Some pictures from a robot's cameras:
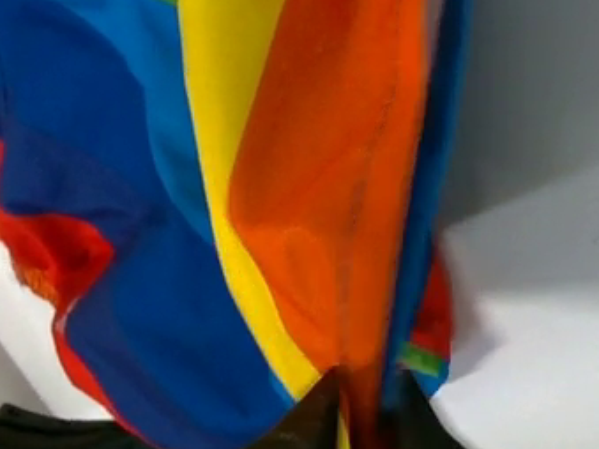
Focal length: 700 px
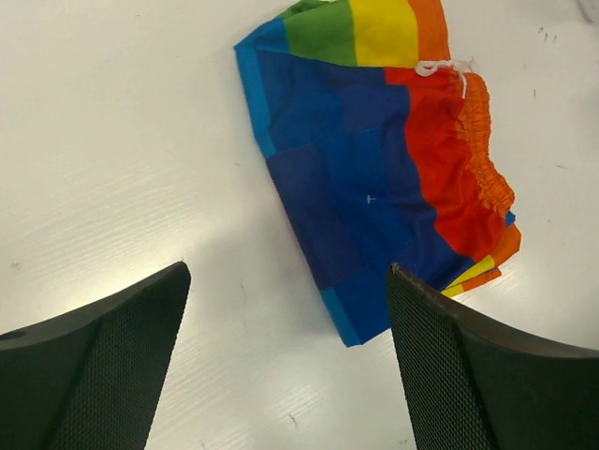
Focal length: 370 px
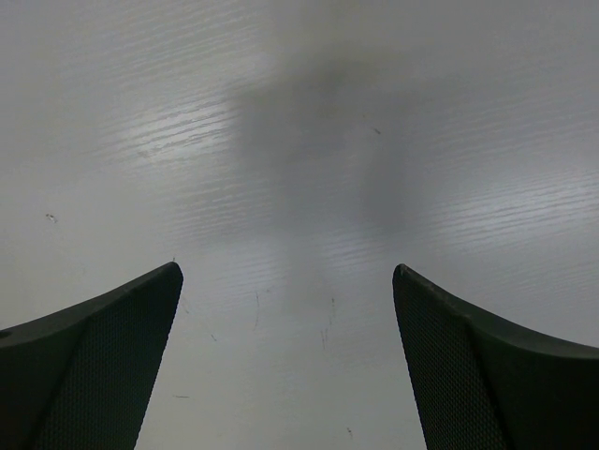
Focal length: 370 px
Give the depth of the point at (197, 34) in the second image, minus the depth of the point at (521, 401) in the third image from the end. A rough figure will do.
129 millimeters
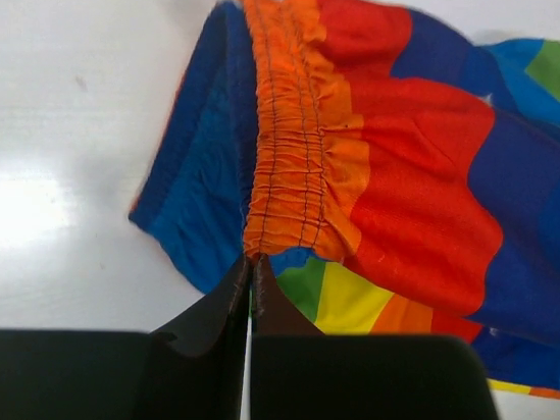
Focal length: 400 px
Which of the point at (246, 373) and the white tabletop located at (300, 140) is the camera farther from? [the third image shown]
the point at (246, 373)
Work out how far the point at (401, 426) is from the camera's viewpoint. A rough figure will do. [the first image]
105 millimeters
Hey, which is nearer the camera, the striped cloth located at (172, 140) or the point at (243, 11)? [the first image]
the point at (243, 11)
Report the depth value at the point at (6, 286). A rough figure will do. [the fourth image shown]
228 millimeters
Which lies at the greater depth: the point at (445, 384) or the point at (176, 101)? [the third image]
the point at (176, 101)
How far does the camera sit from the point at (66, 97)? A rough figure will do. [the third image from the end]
336 millimeters
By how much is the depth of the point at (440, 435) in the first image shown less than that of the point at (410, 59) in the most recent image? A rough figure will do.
148 millimeters
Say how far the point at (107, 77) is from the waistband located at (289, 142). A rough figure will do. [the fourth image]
147 millimeters
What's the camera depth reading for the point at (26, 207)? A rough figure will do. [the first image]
383 millimeters
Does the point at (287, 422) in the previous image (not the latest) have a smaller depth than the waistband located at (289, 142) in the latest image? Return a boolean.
false
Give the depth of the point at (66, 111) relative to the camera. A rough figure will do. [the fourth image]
238 millimeters
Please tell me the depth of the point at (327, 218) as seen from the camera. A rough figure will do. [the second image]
350 millimeters
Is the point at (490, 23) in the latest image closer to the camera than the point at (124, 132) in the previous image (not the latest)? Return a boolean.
false
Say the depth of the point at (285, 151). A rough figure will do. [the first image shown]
145 millimeters
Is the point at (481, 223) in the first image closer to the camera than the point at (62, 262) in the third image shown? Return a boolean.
true
